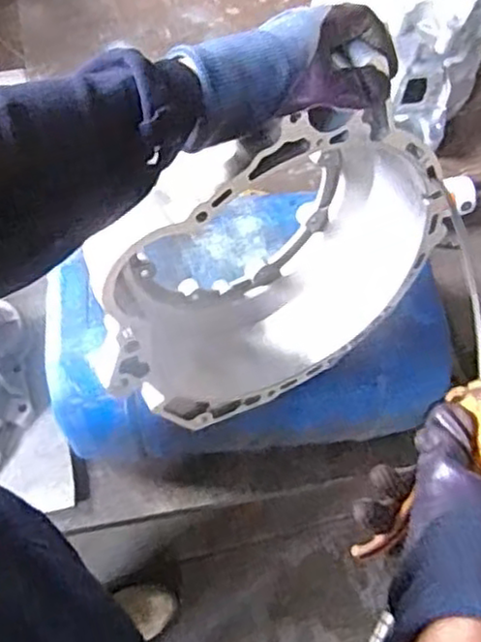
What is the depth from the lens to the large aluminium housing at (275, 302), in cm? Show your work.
Opposite edges: (114, 392), (405, 130)
Physical span parallel to the image plane ≈ 35.9 cm
Apparent span = √((405 − 114)² + (392 − 130)²) = 392 px
Focal length ≈ 700 px
Depth = focal length × physical span / apparent span = 700 × 35.9 / 392 = 64.1 cm
